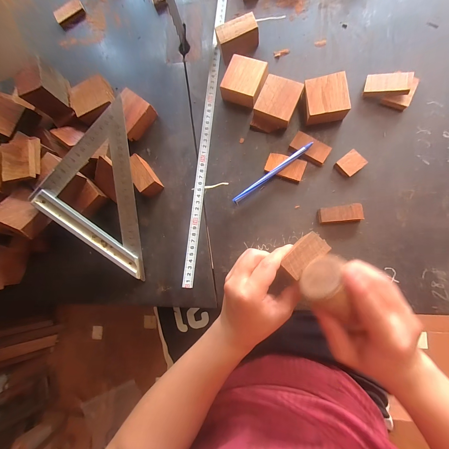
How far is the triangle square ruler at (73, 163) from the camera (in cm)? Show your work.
Opposite edges: (117, 95), (142, 281)
Real size ≈ 26.5 cm
Size in the image = √((142 − 117)² + (281 − 95)²) = 188 px
Focal length ≈ 220 px
Depth = focal length × real size ÷ size in the image = 220 × 26.5 ÷ 188 = 31.0 cm
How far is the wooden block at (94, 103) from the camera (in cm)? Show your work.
Opposite edges: (107, 81), (75, 115)
Real size ≈ 7.7 cm
Size in the image = √((107 − 75)² + (115 − 81)²) = 47 px
Depth = focal length × real size ÷ size in the image = 220 × 7.7 ÷ 47 = 36.0 cm
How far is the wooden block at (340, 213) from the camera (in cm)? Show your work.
Opposite edges: (317, 218), (363, 211)
Real size ≈ 6.4 cm
Size in the image = √((363 − 317)² + (218 − 211)²) = 47 px
Depth = focal length × real size ÷ size in the image = 220 × 6.4 ÷ 47 = 30.0 cm
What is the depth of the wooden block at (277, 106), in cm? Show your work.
Opposite edges: (287, 78), (263, 131)
Real size ≈ 8.5 cm
Size in the image = √((287 − 263)² + (131 − 78)²) = 58 px
Depth = focal length × real size ÷ size in the image = 220 × 8.5 ÷ 58 = 32.2 cm
